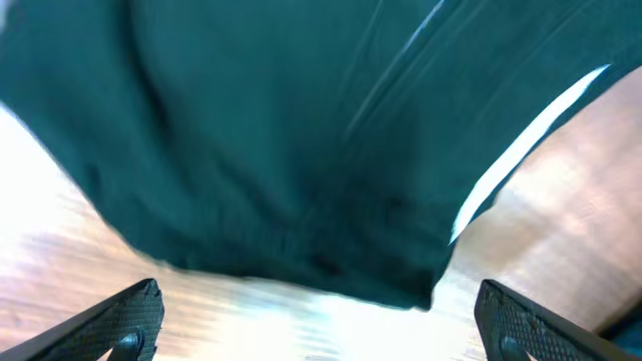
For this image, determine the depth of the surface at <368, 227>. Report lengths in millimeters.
It's about 228 millimeters away.
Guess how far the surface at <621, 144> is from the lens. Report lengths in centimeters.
The surface at <621, 144> sits about 28.1 centimeters away.
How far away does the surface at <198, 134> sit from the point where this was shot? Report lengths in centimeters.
16.8 centimeters.
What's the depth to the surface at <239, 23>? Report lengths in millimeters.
It's about 152 millimeters away.
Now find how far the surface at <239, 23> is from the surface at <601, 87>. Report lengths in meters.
It comes to 0.265 meters.
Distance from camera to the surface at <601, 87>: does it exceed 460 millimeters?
No
